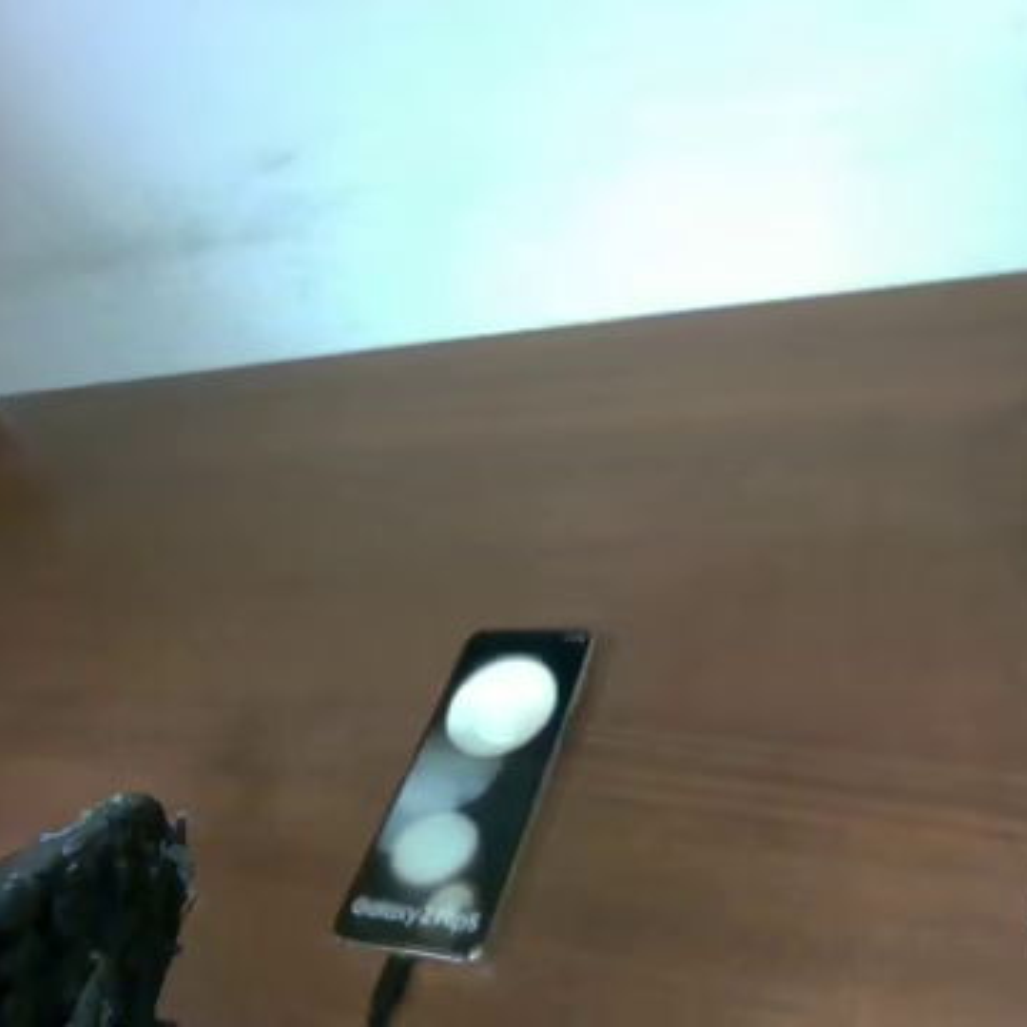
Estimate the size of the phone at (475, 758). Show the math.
True size ≈ 16.1 cm
Edges: (403, 952), (524, 632)
Apparent size = √((524 − 403)² + (952 − 632)²) = 342 px
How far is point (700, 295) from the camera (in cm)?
69.1
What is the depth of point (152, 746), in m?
0.499
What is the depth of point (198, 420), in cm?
80.7
